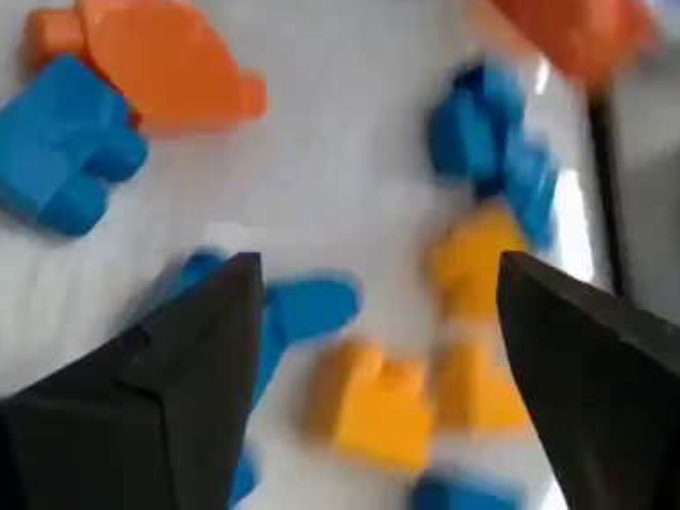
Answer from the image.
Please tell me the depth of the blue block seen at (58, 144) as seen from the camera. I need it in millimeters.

It's roughly 241 millimeters from the lens.

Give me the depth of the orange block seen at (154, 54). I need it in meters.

The orange block seen at (154, 54) sits about 0.280 meters away.

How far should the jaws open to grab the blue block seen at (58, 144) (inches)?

Roughly 2.7 inches.

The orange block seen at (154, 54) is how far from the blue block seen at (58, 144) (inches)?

About 2.6 inches, straight-line.

